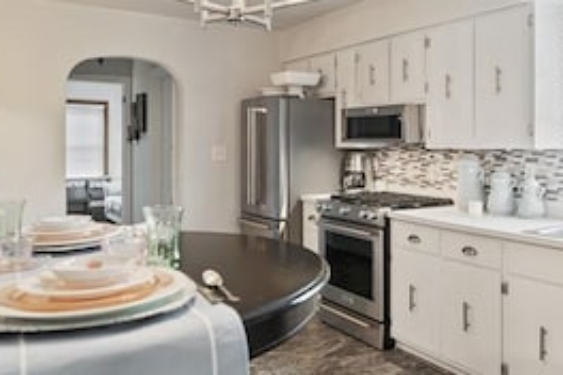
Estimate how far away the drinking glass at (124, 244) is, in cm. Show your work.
Edge pixels: (101, 245), (148, 245)
Real size ≈ 12.0 cm
Size in pixels = 148 - 101 = 47 px
Focal length ≈ 580 px
Distance from the camera = focal length * real size / size in pixels = 580 * 12.0 / 47 = 148.1 cm
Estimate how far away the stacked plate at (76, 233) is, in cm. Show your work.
Edge pixels: (28, 238), (115, 228)
Real size ≈ 27.7 cm
Size in pixels = sqrt((115 - 28)^2 + (238 - 228)^2) = 88 px
Distance from the camera = focal length * real size / size in pixels = 580 * 27.7 / 88 = 182.6 cm
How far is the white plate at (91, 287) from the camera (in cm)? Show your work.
Edge pixels: (24, 291), (159, 282)
Real size ≈ 25.2 cm
Size in pixels = sqrt((159 - 24)^2 + (291 - 282)^2) = 135 px
Distance from the camera = focal length * real size / size in pixels = 580 * 25.2 / 135 = 108.3 cm
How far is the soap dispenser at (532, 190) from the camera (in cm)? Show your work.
Edge pixels: (530, 163), (530, 218)
Real size ≈ 32.8 cm
Size in pixels = 218 - 163 = 55 px
Distance from the camera = focal length * real size / size in pixels = 580 * 32.8 / 55 = 345.9 cm
